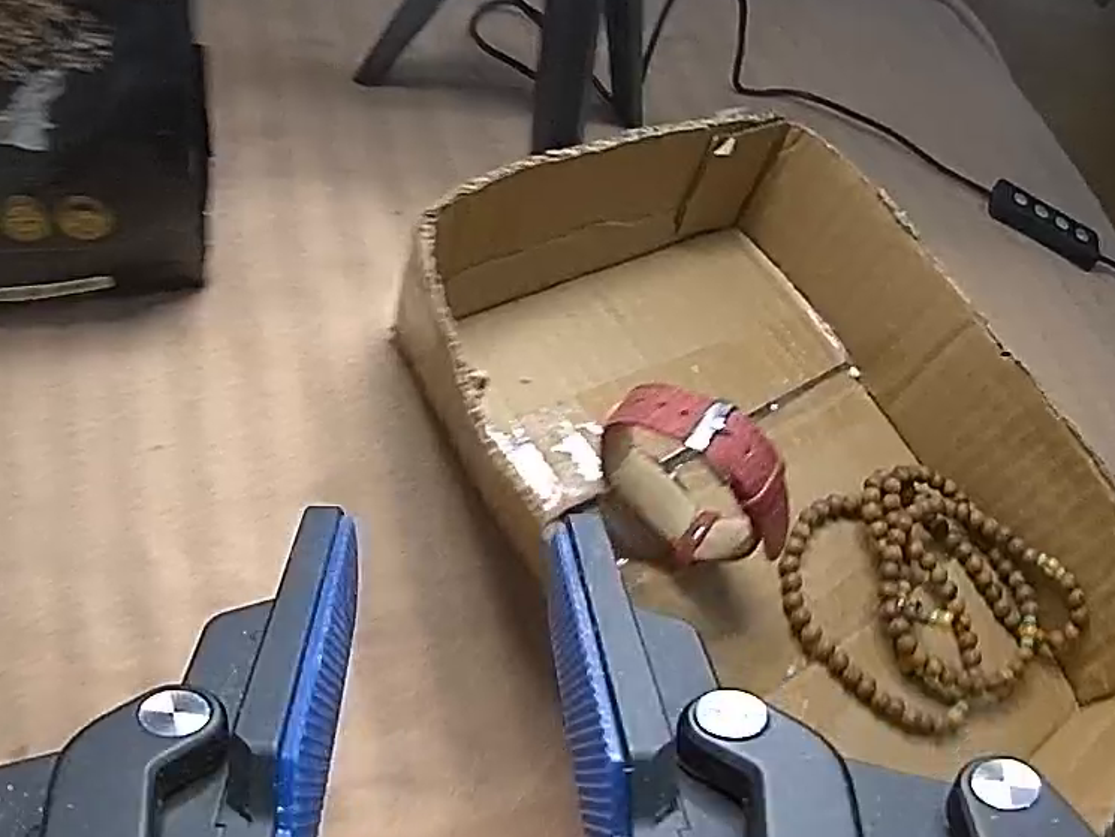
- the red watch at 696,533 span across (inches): 1.9
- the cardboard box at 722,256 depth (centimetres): 35.0
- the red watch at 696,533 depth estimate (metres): 0.241
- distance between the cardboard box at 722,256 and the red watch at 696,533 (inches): 5.6
